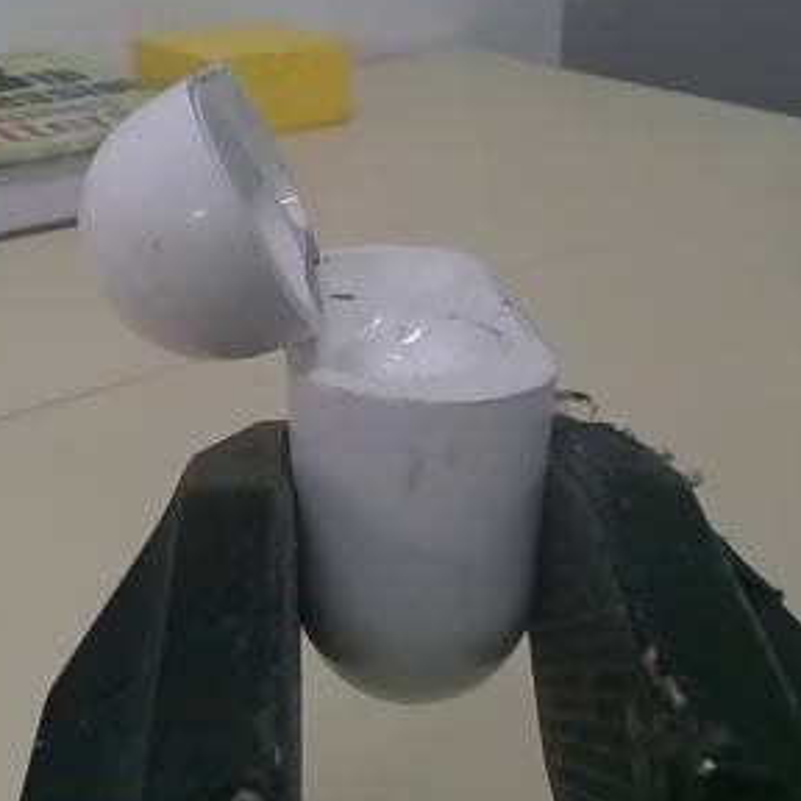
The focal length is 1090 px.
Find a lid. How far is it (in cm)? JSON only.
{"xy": [187, 215], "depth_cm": 7.4}
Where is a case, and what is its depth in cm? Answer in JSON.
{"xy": [404, 507], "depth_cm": 7.7}
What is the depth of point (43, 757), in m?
0.062
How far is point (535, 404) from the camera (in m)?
0.078
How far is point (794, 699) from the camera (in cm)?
6.3
